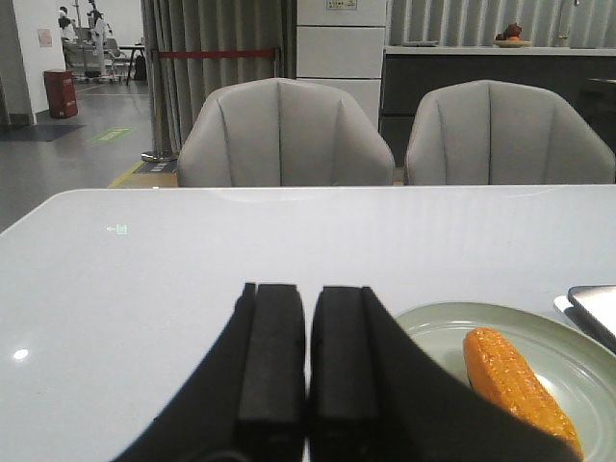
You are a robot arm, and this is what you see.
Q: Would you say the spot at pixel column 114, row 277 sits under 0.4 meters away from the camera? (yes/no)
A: No.
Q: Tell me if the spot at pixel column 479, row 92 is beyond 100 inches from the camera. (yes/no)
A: No.
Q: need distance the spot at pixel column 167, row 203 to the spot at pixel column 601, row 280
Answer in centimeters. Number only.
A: 62.1
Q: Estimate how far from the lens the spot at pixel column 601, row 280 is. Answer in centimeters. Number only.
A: 55.1
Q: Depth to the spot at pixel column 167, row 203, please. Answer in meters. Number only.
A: 0.779
